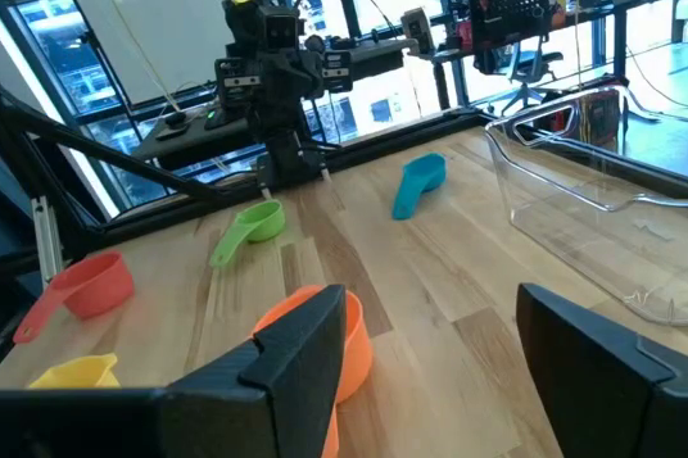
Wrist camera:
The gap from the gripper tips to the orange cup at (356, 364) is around 0.204 metres.
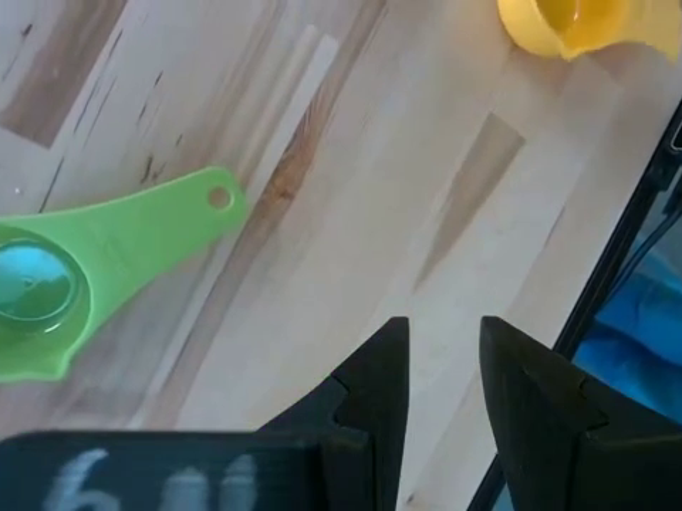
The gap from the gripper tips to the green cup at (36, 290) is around 0.201 metres.
